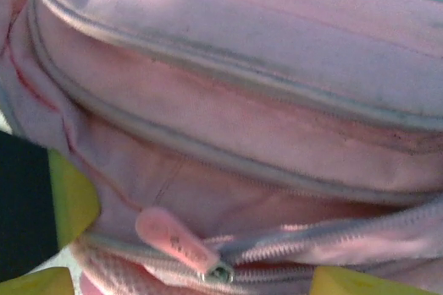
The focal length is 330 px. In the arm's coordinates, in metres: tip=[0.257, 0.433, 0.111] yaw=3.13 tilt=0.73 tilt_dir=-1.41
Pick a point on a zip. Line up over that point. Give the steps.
Zip: pixel (179, 244)
Where the gripper would land: (202, 277)
Offset right in the picture ≈ -0.007 m
Offset up in the picture ≈ 0.012 m
Picture right, in the arm's axes = (cos(yaw), sin(yaw)) = (cos(3.13), sin(3.13)) = (-1.000, 0.012)
Picture up, in the arm's axes = (-sin(yaw), cos(yaw)) = (-0.012, -1.000)
Move = offset right · picture right + offset up · picture up = -0.007 · (-1.000, 0.012) + 0.012 · (-0.012, -1.000) = (0.007, -0.012) m
New position = tip + move = (0.257, 0.433) + (0.007, -0.012) = (0.264, 0.421) m
Length of the move = √(0.007² + (-0.012)²) = 0.014 m
Lined up already (within 0.02 m)? 0.014 < 0.02, so yes
